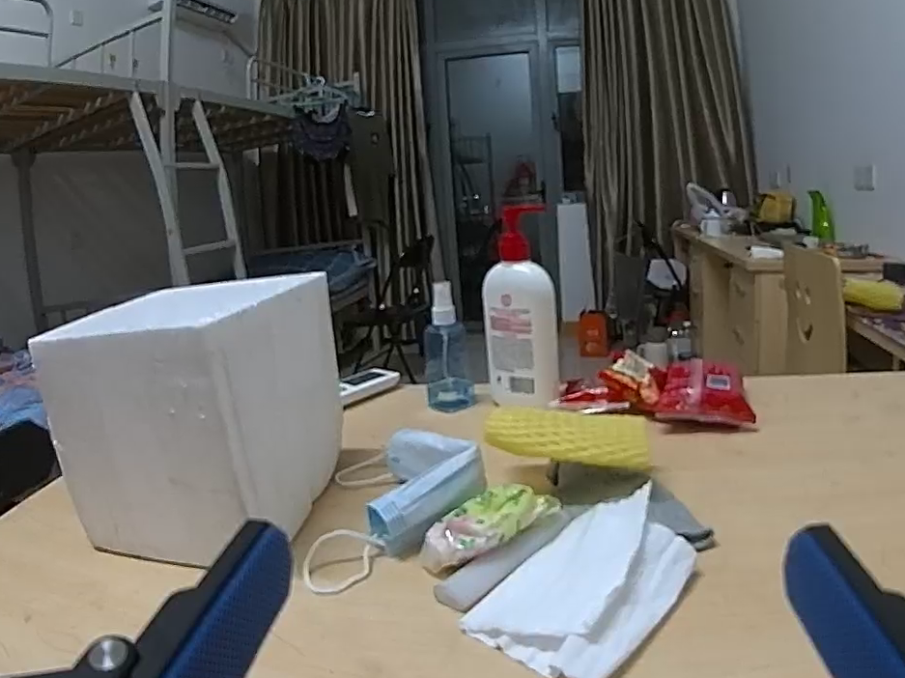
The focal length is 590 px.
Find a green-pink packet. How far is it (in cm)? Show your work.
Location: (488, 522)
Endpoints: (419, 552), (545, 494)
Size in the image = √((545 - 419)² + (552 - 494)²) = 139 px
Actual size ≈ 8.4 cm
Depth = focal length × actual size / size in the image = 590 × 8.4 / 139 = 35.7 cm
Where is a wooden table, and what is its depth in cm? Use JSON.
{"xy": [874, 473], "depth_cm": 39.6}
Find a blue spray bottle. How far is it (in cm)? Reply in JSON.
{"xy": [449, 353], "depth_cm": 58.0}
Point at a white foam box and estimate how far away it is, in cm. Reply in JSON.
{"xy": [198, 410], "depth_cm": 28.8}
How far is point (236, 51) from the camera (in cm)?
335.5
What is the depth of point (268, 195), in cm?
381.7
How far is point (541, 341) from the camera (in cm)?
54.7
